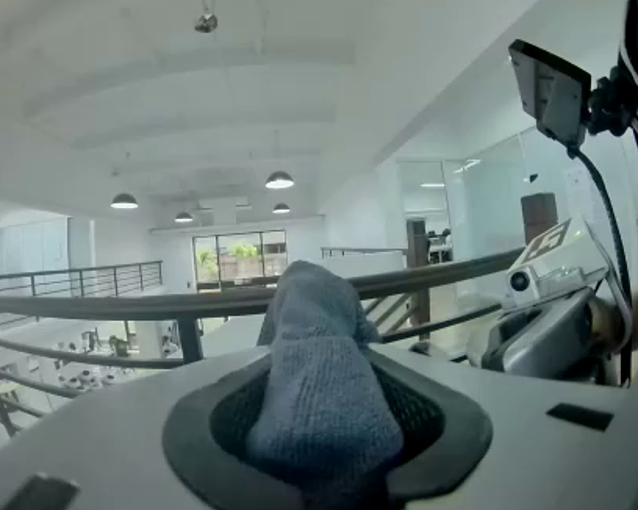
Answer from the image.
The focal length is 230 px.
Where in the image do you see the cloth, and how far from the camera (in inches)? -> (x=321, y=382), 2.9 inches
